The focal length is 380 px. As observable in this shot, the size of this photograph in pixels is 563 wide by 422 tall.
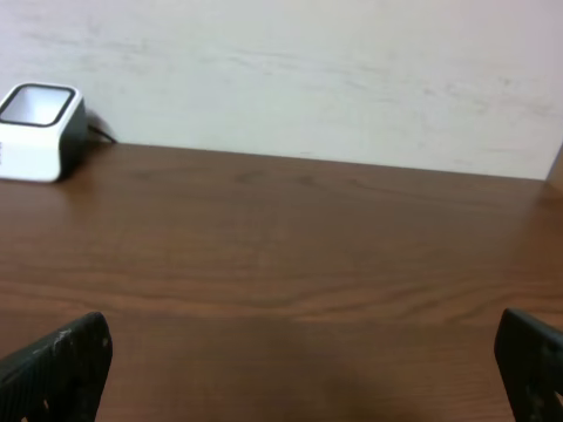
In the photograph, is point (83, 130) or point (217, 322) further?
point (83, 130)

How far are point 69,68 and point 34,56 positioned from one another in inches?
1.75

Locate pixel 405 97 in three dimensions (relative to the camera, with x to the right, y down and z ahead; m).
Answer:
(0.189, -0.173, 0.571)

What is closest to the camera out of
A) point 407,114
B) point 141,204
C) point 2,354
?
point 2,354

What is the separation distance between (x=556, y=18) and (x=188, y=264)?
605 millimetres

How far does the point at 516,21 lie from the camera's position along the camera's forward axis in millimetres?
524

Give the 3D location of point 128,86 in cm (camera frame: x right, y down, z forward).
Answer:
(-21.6, -17.7, 54.6)

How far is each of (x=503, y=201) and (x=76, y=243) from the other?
568 mm

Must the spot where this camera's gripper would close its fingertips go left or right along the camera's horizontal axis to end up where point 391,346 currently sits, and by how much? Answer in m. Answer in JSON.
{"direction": "right", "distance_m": 0.085}

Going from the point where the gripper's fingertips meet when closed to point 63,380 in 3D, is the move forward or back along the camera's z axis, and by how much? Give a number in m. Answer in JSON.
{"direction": "back", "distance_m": 0.018}

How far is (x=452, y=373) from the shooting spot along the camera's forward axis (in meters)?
0.286

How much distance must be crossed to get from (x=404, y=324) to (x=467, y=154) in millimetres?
410

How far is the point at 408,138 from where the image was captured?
1.985ft

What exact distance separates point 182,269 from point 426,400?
0.230 m

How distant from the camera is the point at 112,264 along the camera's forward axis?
1.160ft

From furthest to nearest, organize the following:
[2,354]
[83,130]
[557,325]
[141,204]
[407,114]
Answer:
[407,114]
[83,130]
[141,204]
[557,325]
[2,354]

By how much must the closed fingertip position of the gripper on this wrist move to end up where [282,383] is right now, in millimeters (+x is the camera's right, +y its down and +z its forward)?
(-3, 87, 171)

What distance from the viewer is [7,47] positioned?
516 mm

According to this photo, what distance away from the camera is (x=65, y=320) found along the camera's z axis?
295mm

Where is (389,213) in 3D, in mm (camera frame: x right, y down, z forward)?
(141, 4, 487)

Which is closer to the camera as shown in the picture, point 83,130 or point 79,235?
point 79,235

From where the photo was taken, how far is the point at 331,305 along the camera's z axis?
0.337 m

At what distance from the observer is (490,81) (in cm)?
56.5

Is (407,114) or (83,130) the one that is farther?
(407,114)

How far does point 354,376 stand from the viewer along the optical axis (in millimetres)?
276

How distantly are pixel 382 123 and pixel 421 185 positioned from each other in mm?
114

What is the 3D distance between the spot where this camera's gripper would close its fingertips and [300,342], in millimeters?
214
